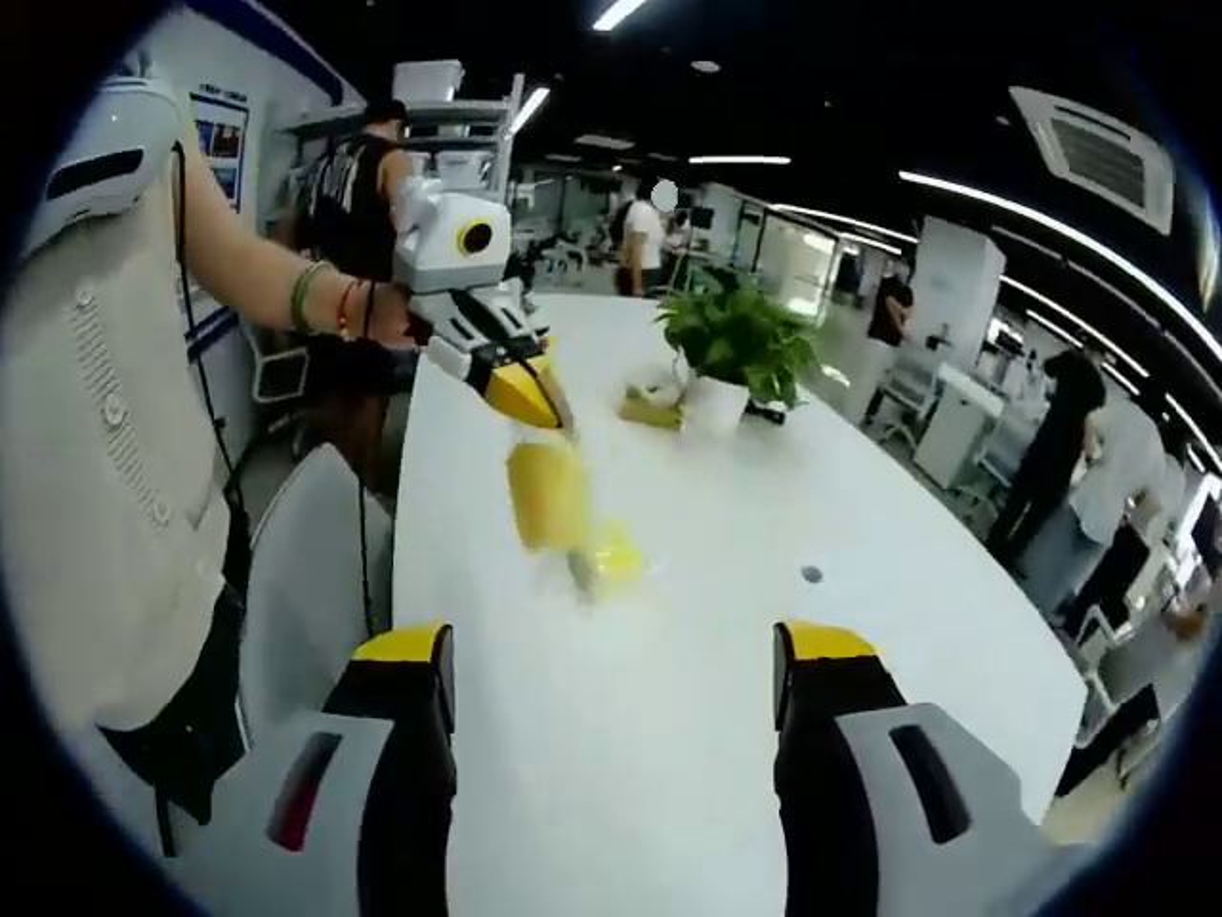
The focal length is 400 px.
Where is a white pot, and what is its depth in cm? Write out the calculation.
Position in the image: (715, 405)
Edge pixels: (685, 401), (741, 413)
Apparent size = √((741 - 685)² + (413 - 401)²) = 57 px
Actual size ≈ 13.2 cm
Distance from the camera = focal length × actual size / apparent size = 400 × 13.2 / 57 = 92.6 cm
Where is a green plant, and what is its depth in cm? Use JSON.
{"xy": [739, 339], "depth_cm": 75.9}
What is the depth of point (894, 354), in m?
2.471
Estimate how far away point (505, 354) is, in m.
0.240
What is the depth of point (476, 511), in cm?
59.0
